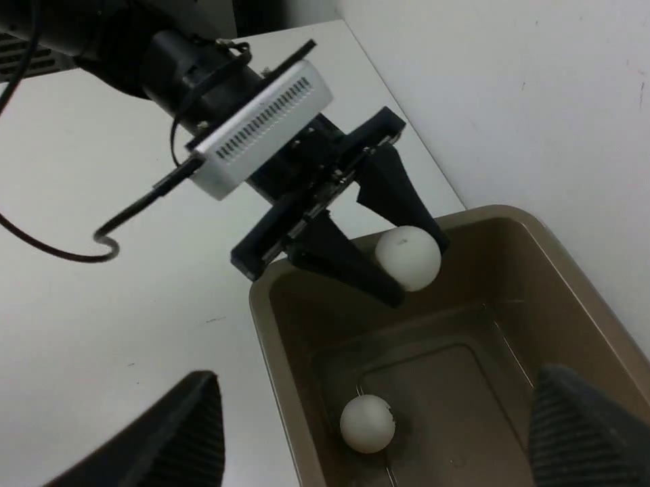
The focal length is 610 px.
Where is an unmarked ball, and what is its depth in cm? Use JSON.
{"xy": [367, 425], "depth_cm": 43.7}
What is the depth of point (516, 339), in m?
0.518
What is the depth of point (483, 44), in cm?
50.2
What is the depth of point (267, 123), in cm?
31.5
